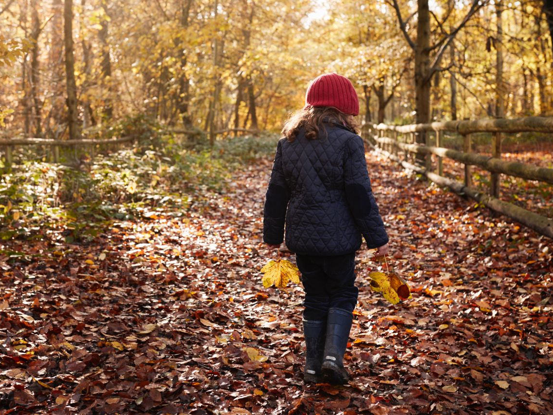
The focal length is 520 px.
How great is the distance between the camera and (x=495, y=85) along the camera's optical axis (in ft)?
45.4

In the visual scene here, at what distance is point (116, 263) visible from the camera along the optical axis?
587cm

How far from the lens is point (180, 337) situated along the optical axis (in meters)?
4.12

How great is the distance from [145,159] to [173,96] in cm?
938

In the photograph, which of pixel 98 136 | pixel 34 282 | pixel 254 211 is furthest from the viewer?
pixel 98 136

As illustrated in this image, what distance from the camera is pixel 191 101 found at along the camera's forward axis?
1989cm

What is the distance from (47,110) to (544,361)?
17431 mm

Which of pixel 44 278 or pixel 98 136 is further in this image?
pixel 98 136

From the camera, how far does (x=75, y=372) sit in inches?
133

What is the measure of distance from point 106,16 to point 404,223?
7135mm

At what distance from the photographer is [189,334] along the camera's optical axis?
4193 mm

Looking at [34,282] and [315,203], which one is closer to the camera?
[315,203]

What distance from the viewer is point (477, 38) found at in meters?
18.5

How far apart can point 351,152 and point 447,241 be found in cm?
406

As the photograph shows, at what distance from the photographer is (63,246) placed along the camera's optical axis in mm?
6153

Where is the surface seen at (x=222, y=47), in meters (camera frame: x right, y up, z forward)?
(-2.24, 6.66, 21.58)

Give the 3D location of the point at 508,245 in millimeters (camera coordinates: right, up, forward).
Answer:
(2690, -444, 5983)

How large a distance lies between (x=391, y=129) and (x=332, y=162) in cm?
1316

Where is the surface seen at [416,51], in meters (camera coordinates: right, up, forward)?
(3.31, 3.68, 12.18)

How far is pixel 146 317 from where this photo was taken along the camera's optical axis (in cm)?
451

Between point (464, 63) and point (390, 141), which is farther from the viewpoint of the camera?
point (390, 141)

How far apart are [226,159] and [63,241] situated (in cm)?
1046

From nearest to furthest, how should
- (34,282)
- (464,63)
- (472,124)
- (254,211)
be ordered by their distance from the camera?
(34,282), (472,124), (254,211), (464,63)
